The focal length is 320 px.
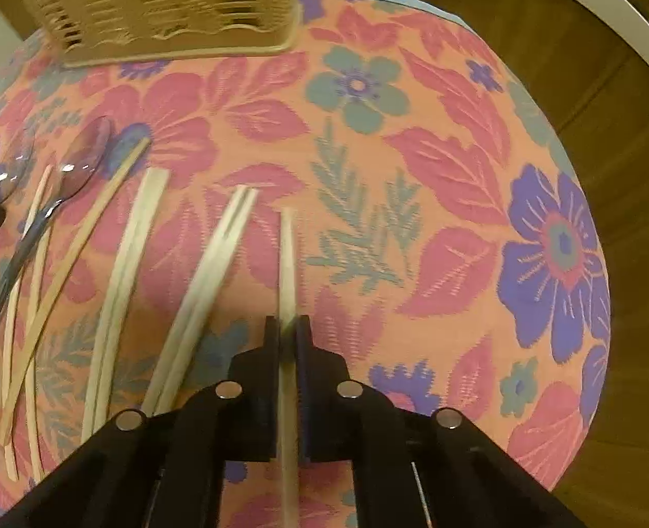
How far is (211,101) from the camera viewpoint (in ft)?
0.498

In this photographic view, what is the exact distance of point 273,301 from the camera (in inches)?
5.22

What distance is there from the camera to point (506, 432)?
0.129m

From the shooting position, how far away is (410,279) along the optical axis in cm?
14.1

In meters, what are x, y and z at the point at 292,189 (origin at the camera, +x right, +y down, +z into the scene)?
(-0.015, -0.035, 0.144)

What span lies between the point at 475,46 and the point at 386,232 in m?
0.184

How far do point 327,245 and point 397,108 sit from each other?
92mm

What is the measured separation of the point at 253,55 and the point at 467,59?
15.2 cm

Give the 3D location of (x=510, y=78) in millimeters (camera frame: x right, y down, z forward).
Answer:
(147, -136, 182)

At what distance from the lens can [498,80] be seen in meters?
0.179

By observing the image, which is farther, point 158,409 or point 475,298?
point 475,298

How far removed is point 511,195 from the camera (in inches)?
6.20

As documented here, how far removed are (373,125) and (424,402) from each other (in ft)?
0.455

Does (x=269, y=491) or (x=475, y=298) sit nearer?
(x=269, y=491)

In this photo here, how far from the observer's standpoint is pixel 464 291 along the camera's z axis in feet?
0.467

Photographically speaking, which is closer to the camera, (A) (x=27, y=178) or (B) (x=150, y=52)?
(A) (x=27, y=178)

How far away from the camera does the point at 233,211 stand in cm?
13.6

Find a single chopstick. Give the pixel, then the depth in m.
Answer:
[287, 256], 0.137 m
